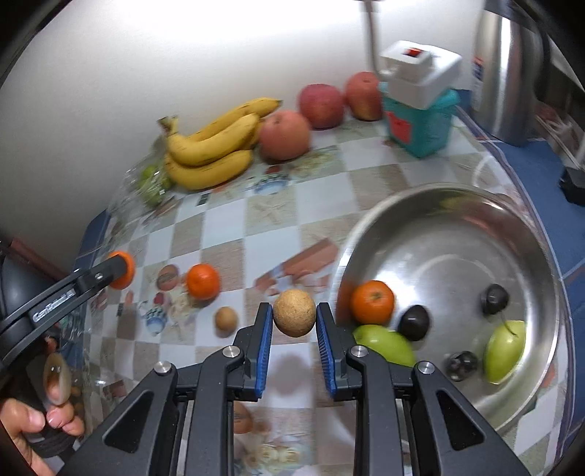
How much farther than the surface at [340, 342] is the surface at [155, 83] from the camera (inches)? Just the number.
7.5
Give a pixel on a round tan fruit, and its distance along the optical axis in inches. (Use "null" if it's out of view.)
[294, 311], 4.5 in
